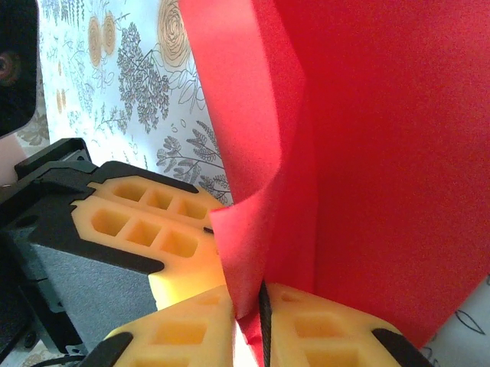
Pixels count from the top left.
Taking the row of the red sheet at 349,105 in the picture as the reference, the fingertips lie below it.
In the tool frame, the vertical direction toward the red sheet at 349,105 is up.
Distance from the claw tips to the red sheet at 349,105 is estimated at 6.3 cm.
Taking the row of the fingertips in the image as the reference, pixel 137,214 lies above it.
